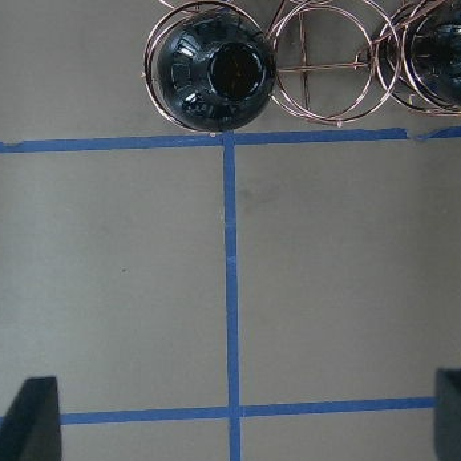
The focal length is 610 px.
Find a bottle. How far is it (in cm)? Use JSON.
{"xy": [215, 67], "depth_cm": 26.5}
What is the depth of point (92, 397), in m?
0.54
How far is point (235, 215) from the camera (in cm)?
52.8
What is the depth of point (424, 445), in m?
0.55
